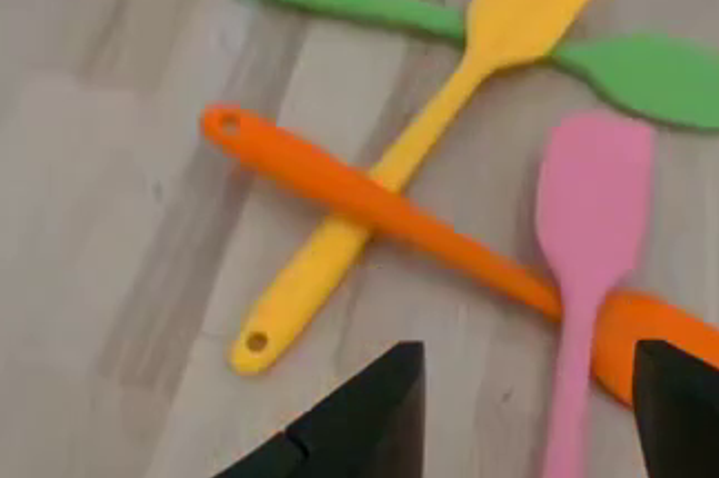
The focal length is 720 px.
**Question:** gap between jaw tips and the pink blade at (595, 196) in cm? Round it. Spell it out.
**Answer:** fifteen centimetres

